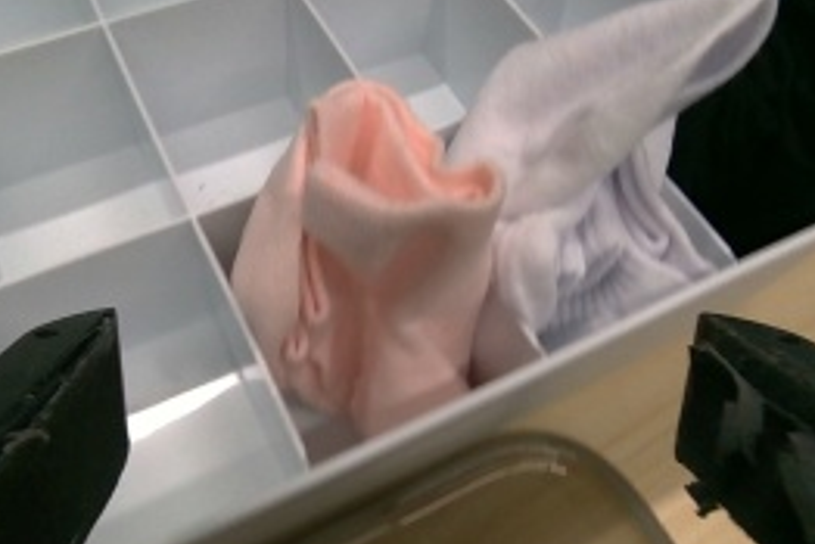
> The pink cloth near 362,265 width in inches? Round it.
2
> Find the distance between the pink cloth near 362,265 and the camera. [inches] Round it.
6
